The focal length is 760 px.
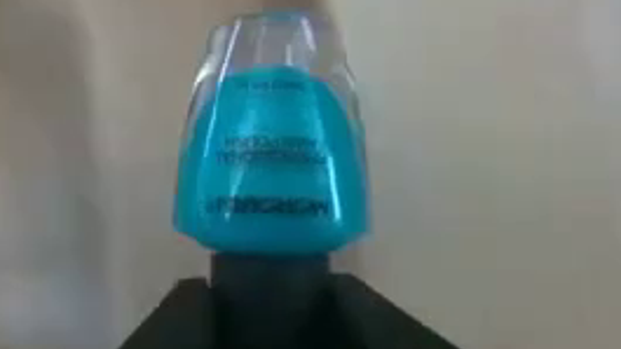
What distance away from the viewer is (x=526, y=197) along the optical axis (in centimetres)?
13.9

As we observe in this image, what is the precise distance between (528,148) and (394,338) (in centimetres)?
6.6

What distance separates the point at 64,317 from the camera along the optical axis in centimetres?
12.7

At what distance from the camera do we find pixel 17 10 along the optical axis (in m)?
0.13

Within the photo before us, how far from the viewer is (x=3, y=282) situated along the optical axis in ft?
0.41

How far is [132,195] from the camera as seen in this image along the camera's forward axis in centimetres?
13.1

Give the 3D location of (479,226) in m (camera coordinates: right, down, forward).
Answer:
(0.029, 0.009, 0.137)

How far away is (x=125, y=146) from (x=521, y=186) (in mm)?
70

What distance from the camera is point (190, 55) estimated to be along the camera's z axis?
0.445ft

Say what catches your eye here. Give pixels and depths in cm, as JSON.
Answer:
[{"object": "teal bottle", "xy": [270, 165], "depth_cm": 9.6}]

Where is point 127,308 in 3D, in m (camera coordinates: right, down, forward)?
(-0.032, 0.023, 0.129)

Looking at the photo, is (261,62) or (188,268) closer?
(261,62)

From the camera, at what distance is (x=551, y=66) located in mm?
143

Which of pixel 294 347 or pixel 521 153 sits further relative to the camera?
pixel 521 153

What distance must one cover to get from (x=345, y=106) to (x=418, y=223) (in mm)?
43

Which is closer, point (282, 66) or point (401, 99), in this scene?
point (282, 66)

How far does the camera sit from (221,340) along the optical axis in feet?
0.31
